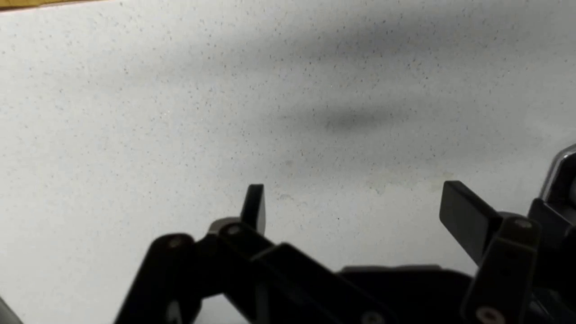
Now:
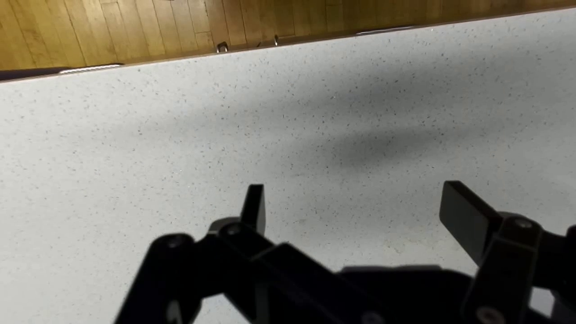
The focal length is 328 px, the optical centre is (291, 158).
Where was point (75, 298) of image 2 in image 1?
[73, 234]
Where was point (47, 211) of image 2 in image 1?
[38, 150]
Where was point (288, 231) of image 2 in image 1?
[275, 172]
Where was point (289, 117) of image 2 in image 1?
[276, 57]
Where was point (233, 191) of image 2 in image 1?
[221, 133]
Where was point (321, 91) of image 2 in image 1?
[308, 31]
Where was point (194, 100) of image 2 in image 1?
[180, 38]
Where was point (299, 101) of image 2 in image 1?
[286, 41]
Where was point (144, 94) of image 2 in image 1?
[128, 30]
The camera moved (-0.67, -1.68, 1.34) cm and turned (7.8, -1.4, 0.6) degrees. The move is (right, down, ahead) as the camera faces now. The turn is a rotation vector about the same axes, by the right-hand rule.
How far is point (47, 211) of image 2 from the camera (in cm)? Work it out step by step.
Match in image 1: (38, 150)
Lens distortion: small
With the camera's turn undone = (38, 150) rotated by (-7.8, 1.4, -0.6) degrees = (49, 197)
Shift in y = 197 − 211 = -14 px
Pixels from centre = 197 − 158 = 39 px
Depth = (focal length × move down − pixels from centre × move ahead) / shift = (328 × (-1.68) − 39 × 1.34) / (-14) = (-551.04 − 52.26) / (-14) = -603.3 / (-14) = 43.1 cm
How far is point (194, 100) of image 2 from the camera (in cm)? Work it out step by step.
Match in image 1: (180, 38)
Lens distortion: small
With the camera's turn undone = (180, 38) rotated by (-7.8, 1.4, -0.6) degrees = (192, 88)
Shift in y = 88 − 100 = -12 px
Pixels from centre = 88 − 158 = -70 px
Depth = (focal length × move down − pixels from centre × move ahead) / shift = (328 × (-1.68) − (-70) × 1.34) / (-12) = (-551.04 − (-93.8)) / (-12) = -457.24 / (-12) = 38.1 cm
